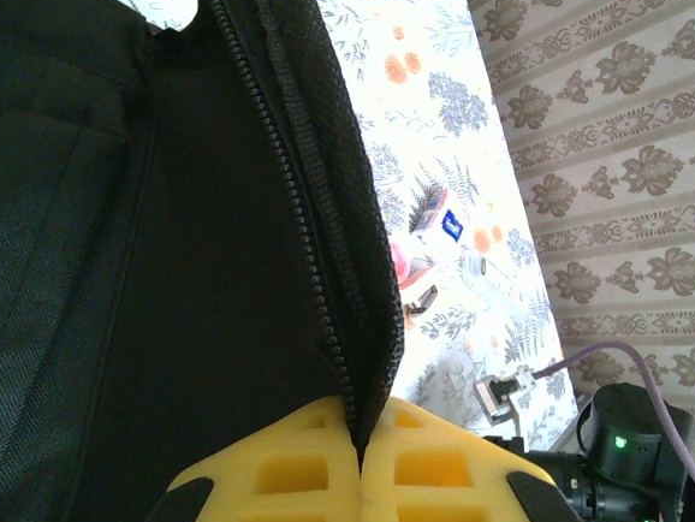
Input: Quick sanity check: the spot at (520,428) more than 1 meter out from the camera?
Output: No.
Input: Next, the distance between the spot at (379,48) and the spot at (520,428). I need it in metres.
Output: Approximately 0.499 meters.
Input: How long would a straight line from the spot at (546,407) to the spot at (421,113) be in metres?
Output: Approximately 0.437 meters.
Input: Find the distance between the spot at (511,508) and the camera. I need it in metres.
Output: Approximately 0.058 meters.
